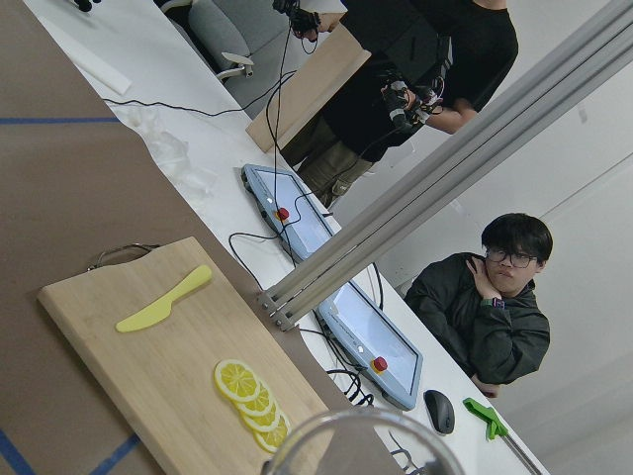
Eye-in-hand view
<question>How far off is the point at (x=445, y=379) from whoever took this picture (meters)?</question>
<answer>1.233 meters</answer>
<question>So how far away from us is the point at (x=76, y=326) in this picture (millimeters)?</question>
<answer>443 millimeters</answer>
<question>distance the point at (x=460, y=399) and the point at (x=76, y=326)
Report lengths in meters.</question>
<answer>1.054 meters</answer>
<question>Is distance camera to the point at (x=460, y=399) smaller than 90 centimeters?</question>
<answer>no</answer>
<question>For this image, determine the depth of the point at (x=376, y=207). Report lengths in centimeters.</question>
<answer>59.4 centimeters</answer>
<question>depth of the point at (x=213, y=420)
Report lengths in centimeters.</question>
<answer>48.7 centimeters</answer>
